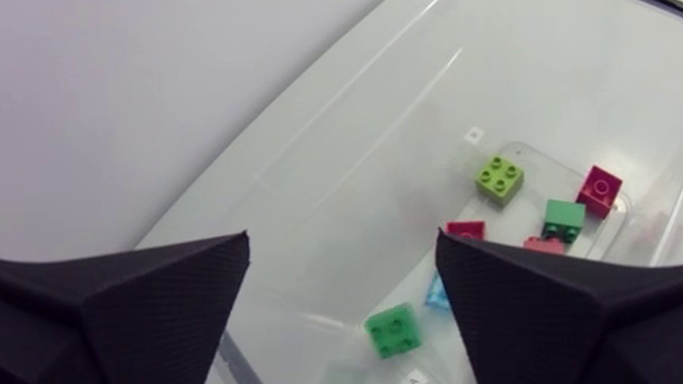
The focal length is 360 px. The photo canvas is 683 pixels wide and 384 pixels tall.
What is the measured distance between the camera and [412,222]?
0.875ft

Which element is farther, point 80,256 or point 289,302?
point 80,256

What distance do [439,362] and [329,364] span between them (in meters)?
0.093

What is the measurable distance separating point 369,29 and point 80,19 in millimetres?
384

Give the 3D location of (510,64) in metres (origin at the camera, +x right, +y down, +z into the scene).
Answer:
(0.134, -0.097, 0.248)

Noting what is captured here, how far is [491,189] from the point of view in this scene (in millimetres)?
280

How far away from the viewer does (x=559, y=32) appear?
0.343 m

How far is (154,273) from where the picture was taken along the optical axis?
61mm

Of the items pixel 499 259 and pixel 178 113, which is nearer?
pixel 499 259

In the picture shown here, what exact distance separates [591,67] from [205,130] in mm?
483

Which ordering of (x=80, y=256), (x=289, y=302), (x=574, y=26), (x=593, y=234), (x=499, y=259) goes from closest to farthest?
(x=499, y=259), (x=289, y=302), (x=593, y=234), (x=574, y=26), (x=80, y=256)

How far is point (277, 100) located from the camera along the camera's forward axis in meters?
0.481

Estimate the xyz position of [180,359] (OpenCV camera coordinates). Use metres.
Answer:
(-0.036, 0.039, 0.070)

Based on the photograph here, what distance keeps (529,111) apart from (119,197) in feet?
1.645

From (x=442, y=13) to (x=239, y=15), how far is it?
301 millimetres

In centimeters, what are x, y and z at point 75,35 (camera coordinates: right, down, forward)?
(-28.5, -15.5, 27.8)

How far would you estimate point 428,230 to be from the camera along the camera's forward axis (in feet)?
0.957

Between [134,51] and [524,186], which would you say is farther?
[134,51]

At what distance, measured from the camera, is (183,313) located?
0.072m

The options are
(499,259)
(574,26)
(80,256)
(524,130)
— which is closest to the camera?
(499,259)

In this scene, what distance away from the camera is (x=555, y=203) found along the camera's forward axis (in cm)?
24.0

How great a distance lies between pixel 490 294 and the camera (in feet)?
0.249

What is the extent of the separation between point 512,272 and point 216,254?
0.069m
